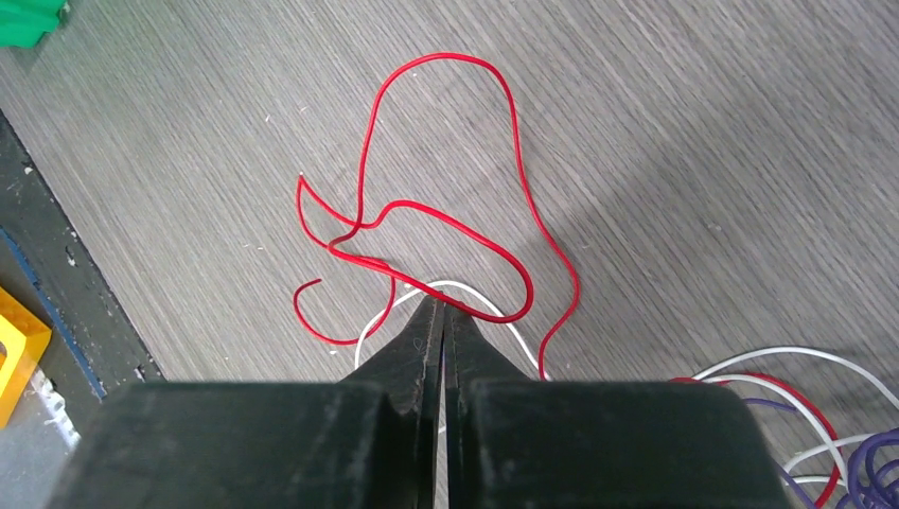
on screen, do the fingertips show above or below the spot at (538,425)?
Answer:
above
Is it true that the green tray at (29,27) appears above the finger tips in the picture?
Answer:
yes
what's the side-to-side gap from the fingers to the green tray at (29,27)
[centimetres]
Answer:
left 25.1 cm
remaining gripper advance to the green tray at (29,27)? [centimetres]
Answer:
around 19.7 cm
